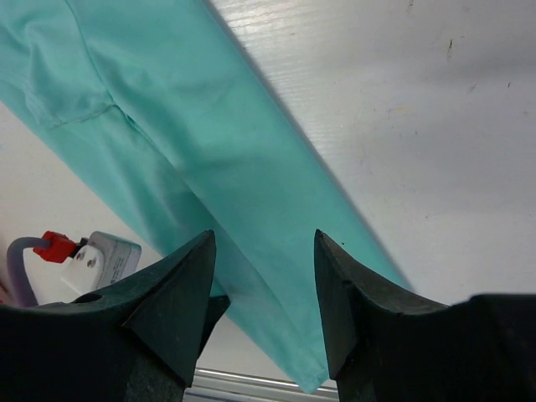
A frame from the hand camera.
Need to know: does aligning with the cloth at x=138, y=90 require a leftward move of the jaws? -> Yes.
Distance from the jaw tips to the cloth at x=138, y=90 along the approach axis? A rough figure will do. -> 16cm more.
